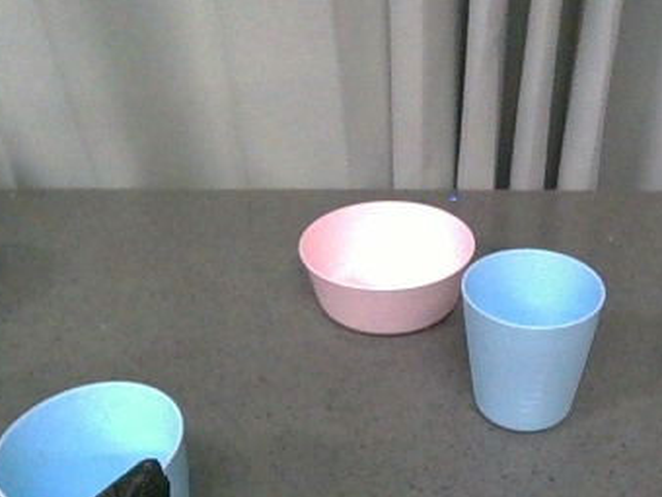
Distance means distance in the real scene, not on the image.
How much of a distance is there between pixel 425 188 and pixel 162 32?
0.858 ft

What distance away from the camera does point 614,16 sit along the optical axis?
0.596 m

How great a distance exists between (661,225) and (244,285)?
352 mm

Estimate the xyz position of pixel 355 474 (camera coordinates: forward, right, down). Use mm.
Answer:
(408, 13, 121)

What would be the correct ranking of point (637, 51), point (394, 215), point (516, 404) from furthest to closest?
point (637, 51), point (394, 215), point (516, 404)

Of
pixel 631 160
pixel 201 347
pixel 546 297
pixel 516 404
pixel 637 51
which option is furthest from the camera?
pixel 631 160

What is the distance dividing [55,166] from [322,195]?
0.842 feet

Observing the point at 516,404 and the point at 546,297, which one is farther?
the point at 546,297

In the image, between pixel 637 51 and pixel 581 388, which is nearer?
pixel 581 388

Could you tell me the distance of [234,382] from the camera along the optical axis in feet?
1.595

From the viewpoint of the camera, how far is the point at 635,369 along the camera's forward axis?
18.34 inches

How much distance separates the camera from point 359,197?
716 millimetres

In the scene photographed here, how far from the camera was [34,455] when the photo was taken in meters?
0.347

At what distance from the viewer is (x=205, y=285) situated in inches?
23.51

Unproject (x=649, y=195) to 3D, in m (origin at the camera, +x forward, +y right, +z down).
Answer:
(0.695, 0.295, -0.049)

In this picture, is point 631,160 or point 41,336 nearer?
point 41,336

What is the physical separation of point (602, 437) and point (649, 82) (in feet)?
1.194

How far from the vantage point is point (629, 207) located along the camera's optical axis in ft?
2.208

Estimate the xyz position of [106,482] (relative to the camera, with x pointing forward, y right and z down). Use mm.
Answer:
(375, -106, 111)

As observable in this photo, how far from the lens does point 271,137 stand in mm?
722

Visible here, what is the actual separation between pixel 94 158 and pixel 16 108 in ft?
0.255

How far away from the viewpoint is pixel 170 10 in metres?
0.677

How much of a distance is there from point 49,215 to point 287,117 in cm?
22.9
